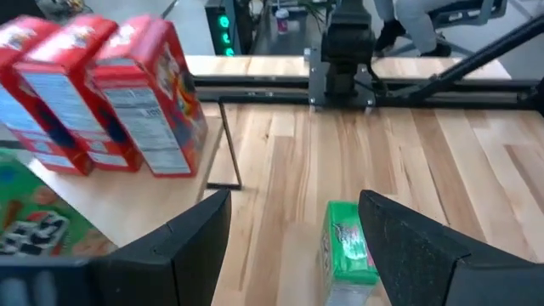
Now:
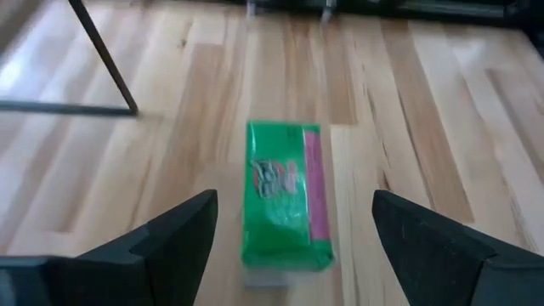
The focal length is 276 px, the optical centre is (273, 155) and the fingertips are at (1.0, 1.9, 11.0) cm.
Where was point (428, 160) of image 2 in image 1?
[456, 220]
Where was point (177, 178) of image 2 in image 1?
[271, 233]
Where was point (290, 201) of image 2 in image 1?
[357, 246]
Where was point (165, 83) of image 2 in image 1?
[257, 166]
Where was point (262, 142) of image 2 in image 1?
[337, 214]
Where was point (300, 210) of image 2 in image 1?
[362, 253]
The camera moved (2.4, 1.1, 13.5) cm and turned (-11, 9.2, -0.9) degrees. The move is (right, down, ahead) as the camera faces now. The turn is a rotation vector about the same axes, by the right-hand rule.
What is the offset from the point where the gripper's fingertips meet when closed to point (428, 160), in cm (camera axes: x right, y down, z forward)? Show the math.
In image 1: (456, 220)
Lens distortion: small
With the camera's turn undone = (456, 220) rotated by (11, -9.2, 0.9) degrees = (394, 165)
Shift in x = 394 − 428 = -34 px
Pixels from centre = 394 − 273 = 121 px
Depth = (focal length × move right − pixels from centre × move ahead) ÷ shift = (276 × 2.4 − 121 × 13.5) ÷ (-34) = (662.4 − 1633.5) ÷ (-34) = -971.1 ÷ (-34) = 28.6 cm
Right of the camera ≈ 16.3 cm
Down from the camera ≈ 0.5 cm
From the fingertips = (right, down, depth) − fingertips = (16.3, 0.5, 28.6) − (1.0, 1.9, 11.0) = (15.3, -1.4, 17.6) cm
If I closed now, would that point be between the fingertips? no
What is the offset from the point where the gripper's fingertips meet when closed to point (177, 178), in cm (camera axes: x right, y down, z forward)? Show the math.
In image 1: (271, 233)
Lens distortion: small
With the camera's turn undone = (271, 233) rotated by (11, -9.2, 0.9) degrees = (226, 178)
Shift in x = 226 − 177 = 49 px
Pixels from centre = 226 − 273 = -47 px
Depth = (focal length × move right − pixels from centre × move ahead) ÷ shift = (276 × 2.4 − (-47) × 13.5) ÷ 49 = (662.4 − (-634.5)) ÷ 49 = 1296.9 ÷ 49 = 26.5 cm
Right of the camera = (x − centre x) × depth ÷ focal length = (177 − 273) × 26.5 ÷ 276 = -9.2 cm
Down from the camera = (y − centre y) × depth ÷ focal length = (178 − 155) × 26.5 ÷ 276 = 2.2 cm
From the fingertips = (right, down, depth) − fingertips = (-9.2, 2.2, 26.5) − (1.0, 1.9, 11.0) = (-10.2, 0.3, 15.5) cm
If I closed now, would that point be between the fingertips? no
